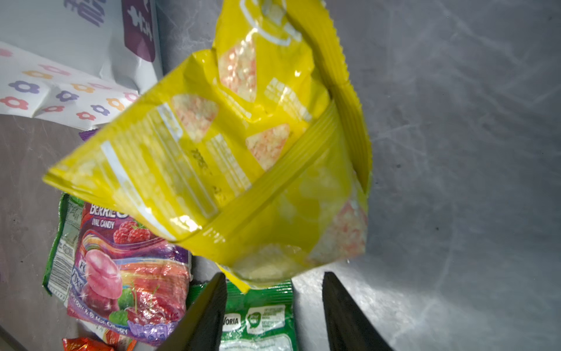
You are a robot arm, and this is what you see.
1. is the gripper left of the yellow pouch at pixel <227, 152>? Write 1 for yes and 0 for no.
0
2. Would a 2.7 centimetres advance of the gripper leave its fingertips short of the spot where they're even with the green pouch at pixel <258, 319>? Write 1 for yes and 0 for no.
0
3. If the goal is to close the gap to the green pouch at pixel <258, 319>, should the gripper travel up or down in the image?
down
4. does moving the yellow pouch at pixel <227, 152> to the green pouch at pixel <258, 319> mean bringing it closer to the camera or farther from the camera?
farther
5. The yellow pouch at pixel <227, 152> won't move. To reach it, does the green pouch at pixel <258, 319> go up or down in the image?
up
